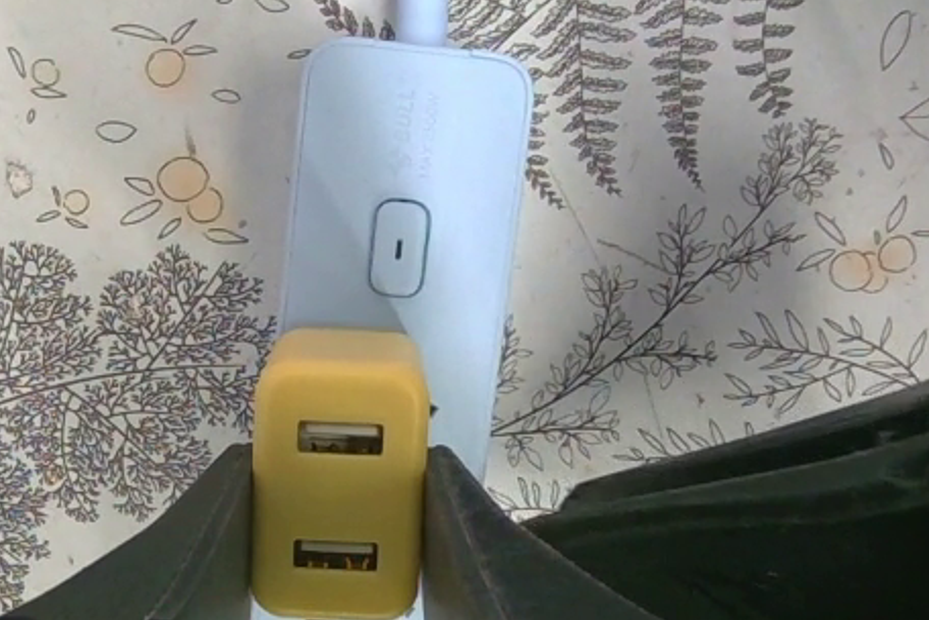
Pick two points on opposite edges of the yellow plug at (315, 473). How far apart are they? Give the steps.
Actual size ≈ 2.5 cm
Endpoints: (253, 470), (422, 479)
Size in the image = √((422 - 253)² + (479 - 470)²) = 169 px
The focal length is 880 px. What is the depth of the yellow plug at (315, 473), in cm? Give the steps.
Depth = focal length × actual size / size in the image = 880 × 2.5 / 169 = 13.0 cm
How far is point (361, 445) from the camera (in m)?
0.130
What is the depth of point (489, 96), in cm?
16.2
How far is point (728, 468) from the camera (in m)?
0.141
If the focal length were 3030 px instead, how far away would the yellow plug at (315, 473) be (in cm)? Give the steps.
Depth = focal length × actual size / size in the image = 3030 × 2.5 / 169 = 44.8 cm
